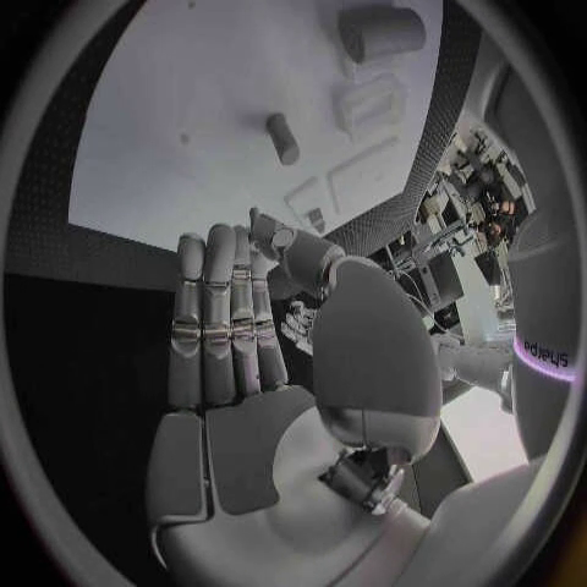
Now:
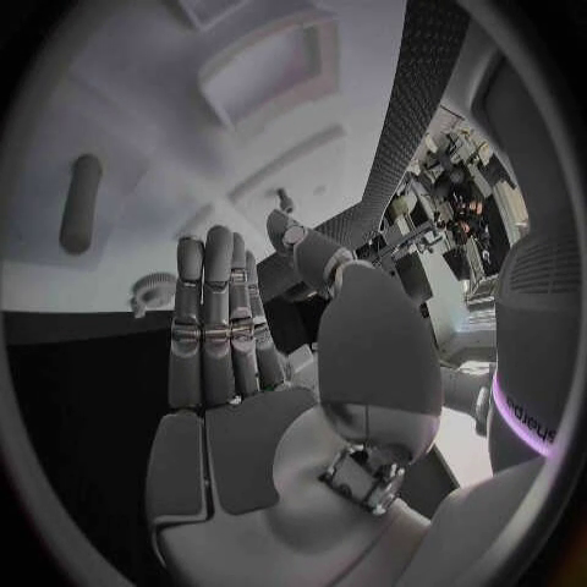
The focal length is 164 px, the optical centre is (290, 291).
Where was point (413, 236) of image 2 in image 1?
[445, 235]
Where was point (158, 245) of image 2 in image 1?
[269, 200]
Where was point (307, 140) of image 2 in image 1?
[377, 144]
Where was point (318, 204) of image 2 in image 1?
[374, 190]
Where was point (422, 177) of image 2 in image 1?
[453, 177]
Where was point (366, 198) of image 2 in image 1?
[407, 190]
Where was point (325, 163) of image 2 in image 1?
[385, 160]
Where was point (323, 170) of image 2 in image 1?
[383, 165]
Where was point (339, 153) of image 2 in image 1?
[393, 154]
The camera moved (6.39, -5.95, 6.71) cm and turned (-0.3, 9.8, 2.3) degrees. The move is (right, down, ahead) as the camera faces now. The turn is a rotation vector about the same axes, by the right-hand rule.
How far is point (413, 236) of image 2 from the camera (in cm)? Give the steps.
Match in image 1: (445, 235)
Lens distortion: too large to triangulate
Depth by eye ≈ 95.2 cm
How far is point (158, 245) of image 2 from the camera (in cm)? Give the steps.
Match in image 1: (269, 200)
Lens distortion: too large to triangulate
Depth by eye ≈ 12.6 cm
